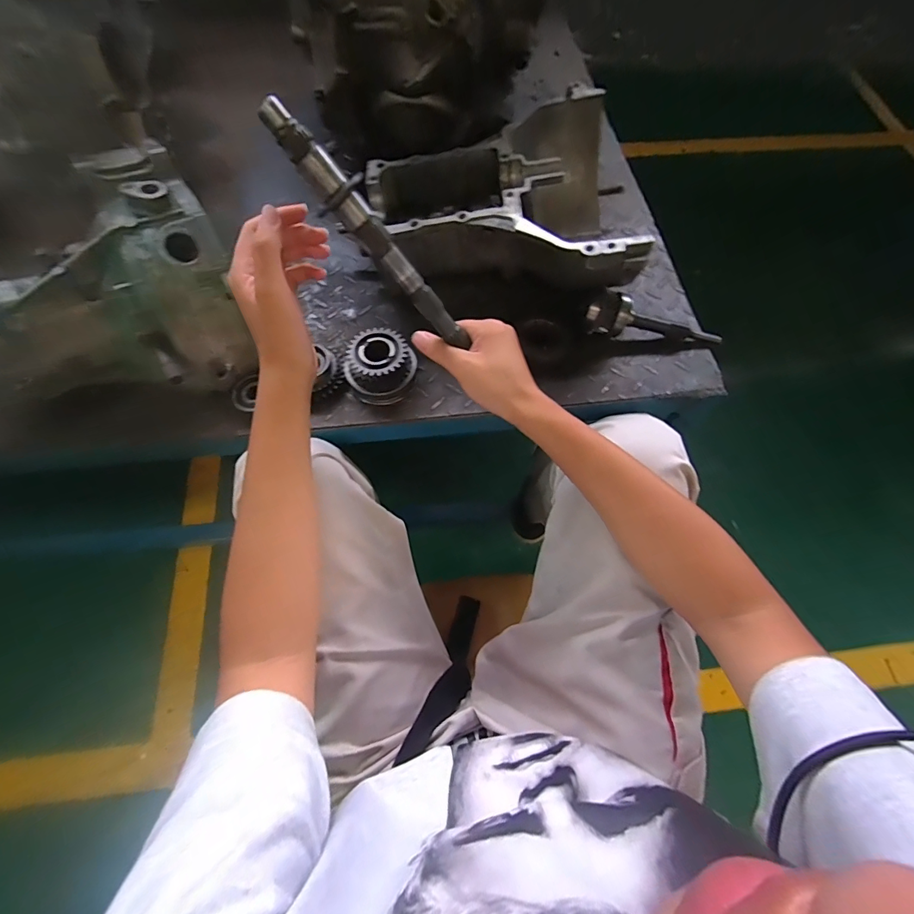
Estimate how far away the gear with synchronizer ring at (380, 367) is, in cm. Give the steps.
Opposite edges: (380, 329), (380, 405)
Real size ≈ 8.6 cm
Size in the image = 405 - 329 = 76 px
Focal length ≈ 420 px
Depth = focal length · real size / size in the image = 420 · 8.6 / 76 = 47.5 cm
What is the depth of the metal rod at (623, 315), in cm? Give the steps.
Opposite edges: (584, 312), (721, 338)
Real size ≈ 16.9 cm
Size in the image = √((721 - 584)² + (338 - 312)²) = 139 px
Depth = focal length · real size / size in the image = 420 · 16.9 / 139 = 51.1 cm
